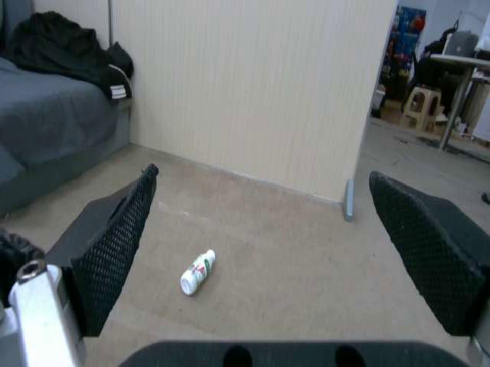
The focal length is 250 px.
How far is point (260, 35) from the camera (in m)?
1.17
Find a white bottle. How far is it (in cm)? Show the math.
Pixel: (198, 271)
Edges: (182, 290), (214, 252)
Span in pixels = √((214 − 182)² + (290 − 252)²) = 50 px
Real span ≈ 13.7 cm
Depth = focal length × real span ÷ span in pixels = 250 × 13.7 ÷ 50 = 68.5 cm
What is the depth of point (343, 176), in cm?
127.2
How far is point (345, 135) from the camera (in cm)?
121.9
